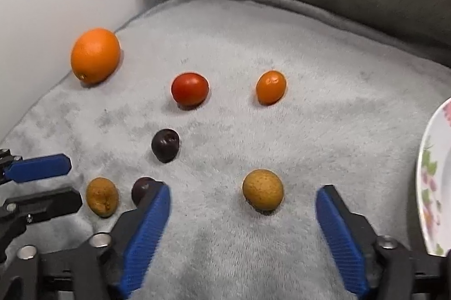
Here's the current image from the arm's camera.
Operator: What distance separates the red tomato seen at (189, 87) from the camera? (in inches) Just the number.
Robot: 8.9
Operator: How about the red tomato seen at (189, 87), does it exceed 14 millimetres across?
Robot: Yes.
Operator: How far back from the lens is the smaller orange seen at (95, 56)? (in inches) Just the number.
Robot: 10.9
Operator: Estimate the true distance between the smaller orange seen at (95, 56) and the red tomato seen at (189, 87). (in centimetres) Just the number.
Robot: 14.4
